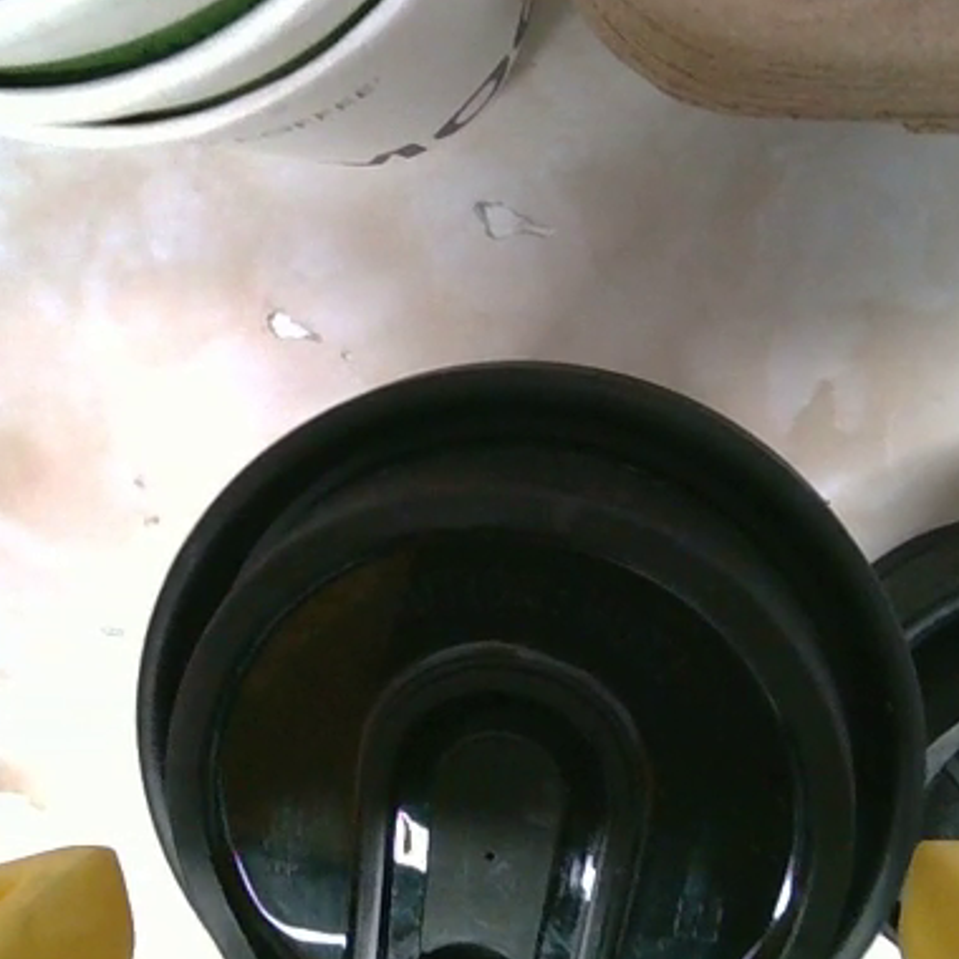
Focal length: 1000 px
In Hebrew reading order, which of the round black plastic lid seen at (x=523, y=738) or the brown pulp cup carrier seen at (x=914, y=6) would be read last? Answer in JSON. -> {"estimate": "the round black plastic lid"}
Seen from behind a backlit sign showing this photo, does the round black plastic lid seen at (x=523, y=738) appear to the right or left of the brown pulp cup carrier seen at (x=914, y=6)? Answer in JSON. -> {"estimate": "right"}
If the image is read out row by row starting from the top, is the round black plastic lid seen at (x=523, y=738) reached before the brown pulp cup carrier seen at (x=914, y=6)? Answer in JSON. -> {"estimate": "no"}
